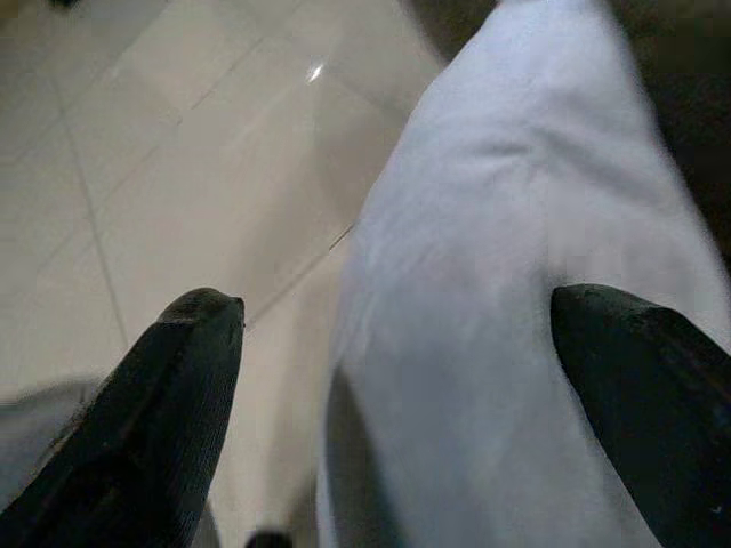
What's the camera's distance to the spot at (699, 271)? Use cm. 12.4 cm
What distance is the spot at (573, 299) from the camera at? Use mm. 91 mm
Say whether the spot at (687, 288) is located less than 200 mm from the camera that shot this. yes
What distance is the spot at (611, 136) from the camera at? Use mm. 132 mm
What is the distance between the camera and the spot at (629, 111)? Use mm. 138 mm
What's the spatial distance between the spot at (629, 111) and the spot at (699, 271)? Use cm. 5.1 cm
